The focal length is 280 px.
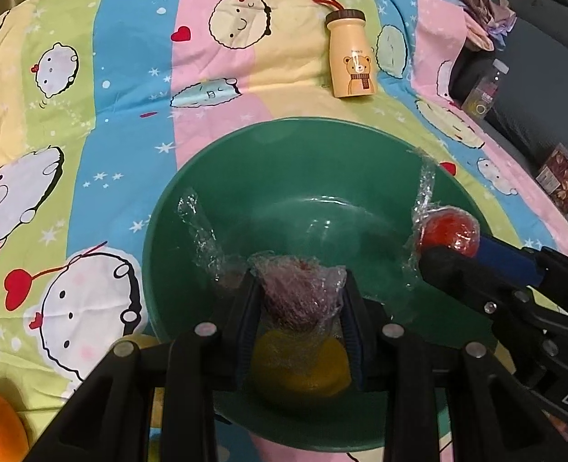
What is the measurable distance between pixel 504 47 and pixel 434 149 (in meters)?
0.455

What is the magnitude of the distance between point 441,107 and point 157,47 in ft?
1.763

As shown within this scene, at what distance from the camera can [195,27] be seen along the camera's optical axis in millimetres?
287

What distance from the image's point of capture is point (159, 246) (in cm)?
13.2

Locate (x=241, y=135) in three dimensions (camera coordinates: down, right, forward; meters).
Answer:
(-0.063, -0.030, 0.179)

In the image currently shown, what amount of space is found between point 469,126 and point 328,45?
0.341m

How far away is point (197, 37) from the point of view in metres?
0.294

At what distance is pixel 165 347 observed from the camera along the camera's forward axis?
0.078 metres

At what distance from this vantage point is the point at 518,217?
0.291 m

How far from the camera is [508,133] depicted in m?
0.477

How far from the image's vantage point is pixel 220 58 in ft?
1.057

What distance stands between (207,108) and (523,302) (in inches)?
14.56

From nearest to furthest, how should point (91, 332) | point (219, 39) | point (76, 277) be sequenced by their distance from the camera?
point (91, 332) < point (76, 277) < point (219, 39)

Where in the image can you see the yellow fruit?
(302, 369)

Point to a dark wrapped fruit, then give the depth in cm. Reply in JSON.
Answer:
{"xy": [300, 297], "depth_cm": 10.4}

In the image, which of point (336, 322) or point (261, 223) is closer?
point (336, 322)

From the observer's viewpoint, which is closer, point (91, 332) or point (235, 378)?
point (235, 378)

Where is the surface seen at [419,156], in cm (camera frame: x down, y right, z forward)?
(-5.5, 10.1, 18.5)

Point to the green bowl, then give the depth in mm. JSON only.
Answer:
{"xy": [256, 164], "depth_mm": 199}

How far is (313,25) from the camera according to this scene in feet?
1.124
